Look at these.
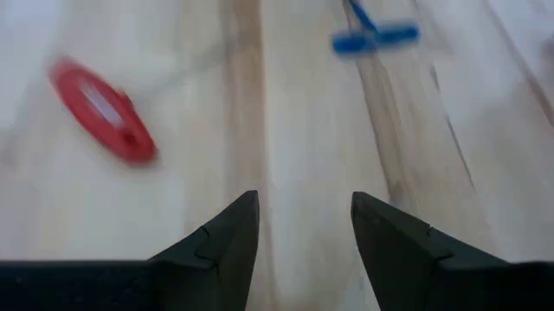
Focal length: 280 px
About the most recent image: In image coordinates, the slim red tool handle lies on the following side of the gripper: left.
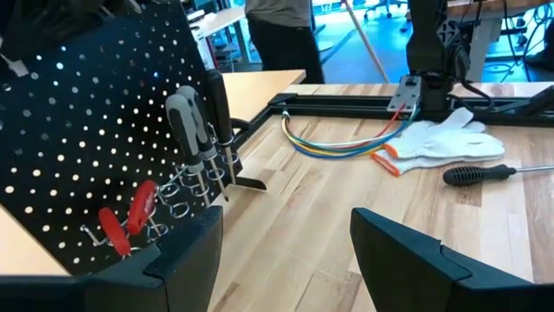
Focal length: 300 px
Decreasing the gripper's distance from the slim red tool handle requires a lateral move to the left.
